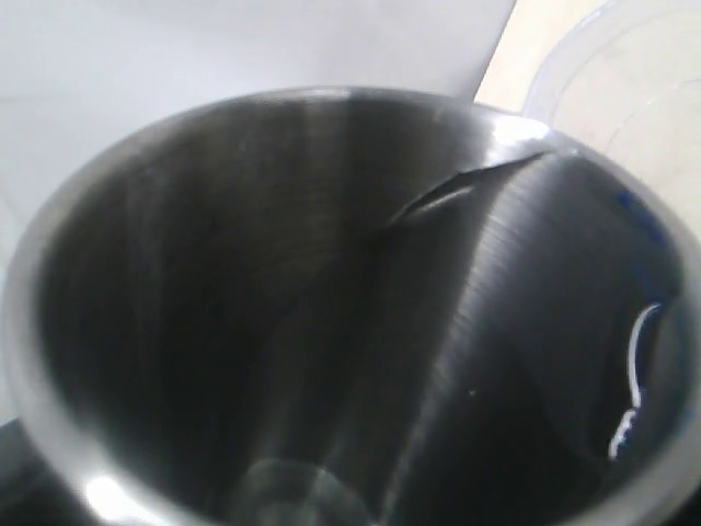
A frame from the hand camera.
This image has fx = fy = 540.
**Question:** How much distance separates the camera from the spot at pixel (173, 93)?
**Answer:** Its depth is about 30.0 cm.

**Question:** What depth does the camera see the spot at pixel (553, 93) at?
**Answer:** Around 15.1 cm.

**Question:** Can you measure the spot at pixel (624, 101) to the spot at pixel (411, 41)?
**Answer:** Best guess: 26.1 cm.

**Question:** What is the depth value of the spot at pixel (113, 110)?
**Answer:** 28.2 cm.

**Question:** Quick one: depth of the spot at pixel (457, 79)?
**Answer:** It's 42.2 cm away.

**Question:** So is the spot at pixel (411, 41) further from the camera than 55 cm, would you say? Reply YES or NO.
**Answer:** NO

